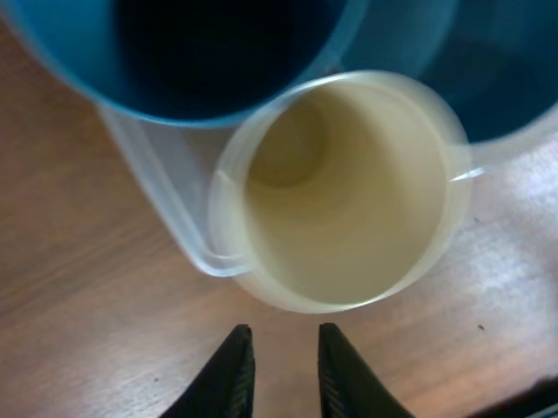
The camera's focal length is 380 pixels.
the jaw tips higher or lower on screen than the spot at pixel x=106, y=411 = higher
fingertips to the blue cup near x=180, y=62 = 75 mm to the left, 49 mm up and 211 mm forward
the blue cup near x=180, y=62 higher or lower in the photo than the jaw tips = higher
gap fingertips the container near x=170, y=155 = 182 mm
